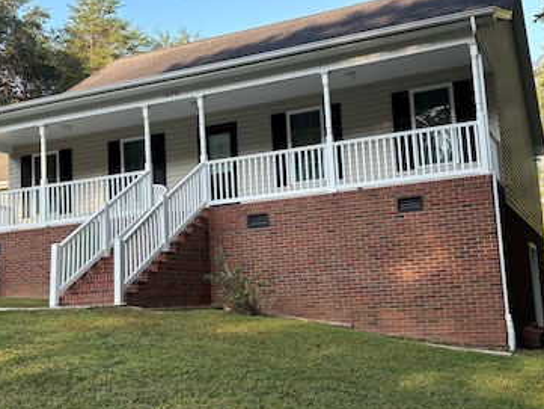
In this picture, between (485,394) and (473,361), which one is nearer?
(485,394)

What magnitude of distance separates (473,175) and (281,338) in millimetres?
3943

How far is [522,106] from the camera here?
52.8ft

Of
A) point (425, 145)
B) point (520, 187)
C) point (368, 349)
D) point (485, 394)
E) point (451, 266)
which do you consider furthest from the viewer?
point (520, 187)

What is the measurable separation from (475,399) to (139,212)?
7.55 meters

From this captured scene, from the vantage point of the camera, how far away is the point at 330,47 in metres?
10.3

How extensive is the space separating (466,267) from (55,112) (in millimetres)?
8788

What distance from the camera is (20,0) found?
36.6 metres

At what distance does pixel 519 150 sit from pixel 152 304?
938 cm

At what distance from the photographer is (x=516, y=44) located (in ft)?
47.2

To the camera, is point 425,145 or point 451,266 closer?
point 451,266

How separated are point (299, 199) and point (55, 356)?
5.53m

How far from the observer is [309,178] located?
11075 millimetres

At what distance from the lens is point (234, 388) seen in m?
5.01

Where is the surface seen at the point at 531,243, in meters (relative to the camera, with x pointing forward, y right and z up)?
(14.80, 6.01, -0.91)

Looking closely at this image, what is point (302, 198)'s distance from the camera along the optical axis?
10.4 metres

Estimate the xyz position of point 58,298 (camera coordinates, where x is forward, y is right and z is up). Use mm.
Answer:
(9486, -3237, -1410)

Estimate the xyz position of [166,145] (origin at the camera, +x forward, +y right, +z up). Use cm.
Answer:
(1425, -240, 134)

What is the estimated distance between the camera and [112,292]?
9448mm

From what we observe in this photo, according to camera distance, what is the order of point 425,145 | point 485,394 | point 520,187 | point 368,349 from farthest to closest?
point 520,187 → point 425,145 → point 368,349 → point 485,394

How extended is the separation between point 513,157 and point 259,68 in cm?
580

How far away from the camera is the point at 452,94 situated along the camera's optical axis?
11.5 metres
